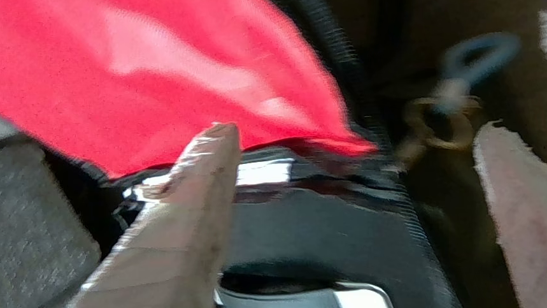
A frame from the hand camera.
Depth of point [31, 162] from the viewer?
Around 73.4 centimeters.

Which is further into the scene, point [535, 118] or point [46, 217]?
Point [46, 217].

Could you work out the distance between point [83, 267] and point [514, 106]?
Around 71.2 centimeters.

